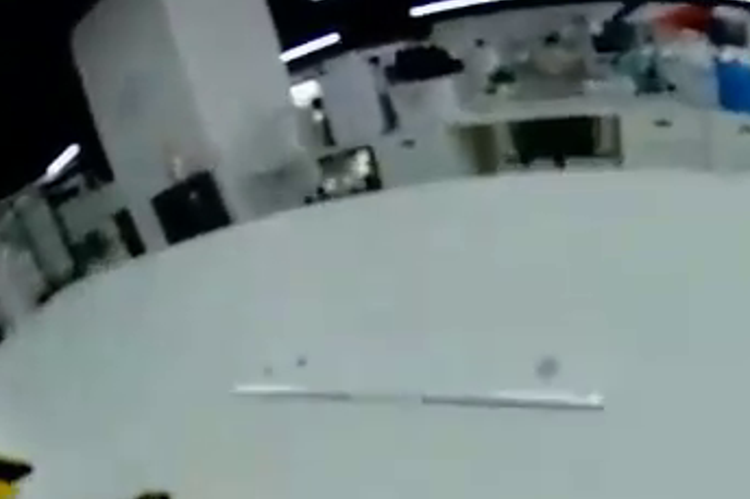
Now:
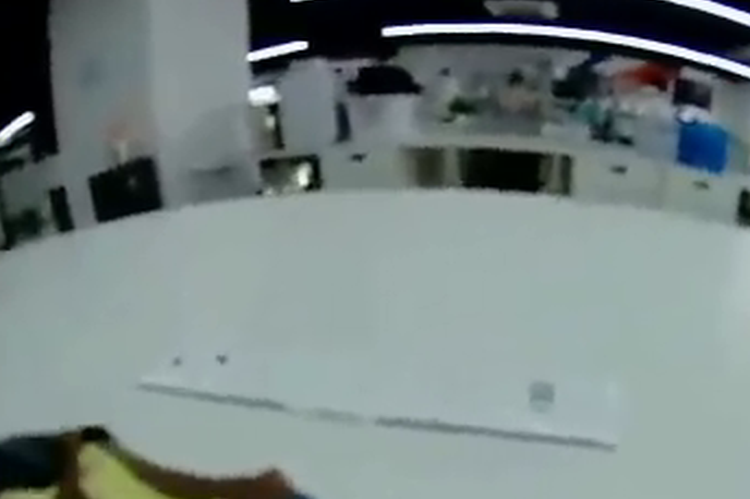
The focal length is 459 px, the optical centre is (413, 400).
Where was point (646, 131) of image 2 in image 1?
[687, 79]
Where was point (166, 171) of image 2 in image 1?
[225, 180]
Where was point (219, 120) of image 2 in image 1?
[266, 126]
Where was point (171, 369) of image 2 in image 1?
[252, 376]
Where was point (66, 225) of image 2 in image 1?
[135, 247]
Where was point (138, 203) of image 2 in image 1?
[202, 217]
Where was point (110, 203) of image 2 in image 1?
[175, 219]
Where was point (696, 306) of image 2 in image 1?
[707, 270]
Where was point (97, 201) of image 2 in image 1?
[162, 218]
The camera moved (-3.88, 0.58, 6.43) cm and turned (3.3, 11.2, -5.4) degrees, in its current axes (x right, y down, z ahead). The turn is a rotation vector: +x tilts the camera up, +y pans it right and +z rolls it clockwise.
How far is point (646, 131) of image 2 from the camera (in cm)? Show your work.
In image 1: (687, 79)
Lens distortion: too large to triangulate
Estimated depth ≈ 207.0 cm
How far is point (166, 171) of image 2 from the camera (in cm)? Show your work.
In image 1: (225, 180)
Lens distortion: too large to triangulate
Estimated depth ≈ 203.6 cm
